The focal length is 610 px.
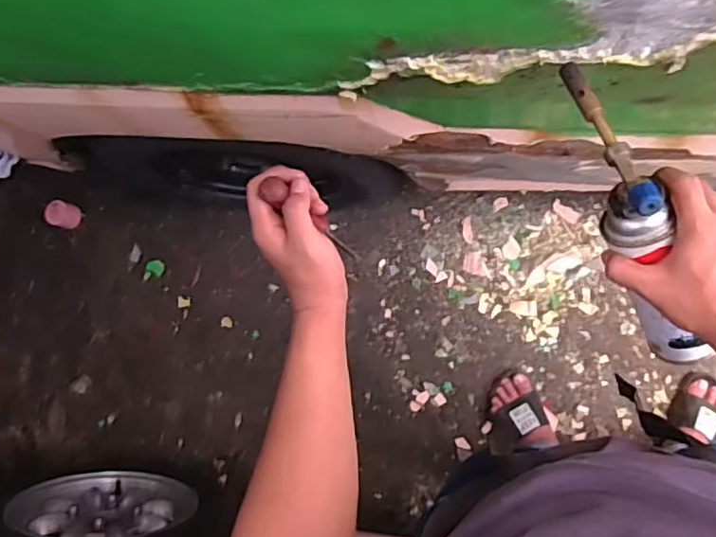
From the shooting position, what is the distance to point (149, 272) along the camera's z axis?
1411 mm

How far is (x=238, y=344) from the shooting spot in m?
1.377

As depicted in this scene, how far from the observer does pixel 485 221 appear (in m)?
1.303

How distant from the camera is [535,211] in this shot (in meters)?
1.301

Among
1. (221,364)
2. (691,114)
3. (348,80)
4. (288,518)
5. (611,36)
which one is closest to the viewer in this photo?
(288,518)

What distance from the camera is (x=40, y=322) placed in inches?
57.10

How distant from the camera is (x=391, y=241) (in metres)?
1.332

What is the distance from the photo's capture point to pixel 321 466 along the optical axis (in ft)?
1.469

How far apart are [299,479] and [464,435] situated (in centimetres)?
90.5

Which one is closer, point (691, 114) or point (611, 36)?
point (611, 36)

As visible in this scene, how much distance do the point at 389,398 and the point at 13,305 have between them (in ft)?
3.008

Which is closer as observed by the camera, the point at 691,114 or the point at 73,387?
the point at 691,114

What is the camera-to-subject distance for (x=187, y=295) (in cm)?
139.9

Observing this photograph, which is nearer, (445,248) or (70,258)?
(445,248)

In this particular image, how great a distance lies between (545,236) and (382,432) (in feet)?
1.788

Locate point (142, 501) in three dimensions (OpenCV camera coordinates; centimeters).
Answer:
(-41.4, 44.9, 115.7)

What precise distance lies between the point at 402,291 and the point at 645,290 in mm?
864

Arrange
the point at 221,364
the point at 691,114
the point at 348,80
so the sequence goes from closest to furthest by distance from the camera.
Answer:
the point at 348,80, the point at 691,114, the point at 221,364

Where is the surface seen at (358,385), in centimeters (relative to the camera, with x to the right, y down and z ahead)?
(0.0, 25.6, 131.2)

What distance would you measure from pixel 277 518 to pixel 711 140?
2.125 ft

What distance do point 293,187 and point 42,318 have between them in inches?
47.21

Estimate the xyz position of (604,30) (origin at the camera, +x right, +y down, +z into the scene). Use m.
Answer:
(0.189, -0.182, 0.474)

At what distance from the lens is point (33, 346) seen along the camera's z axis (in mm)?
1441
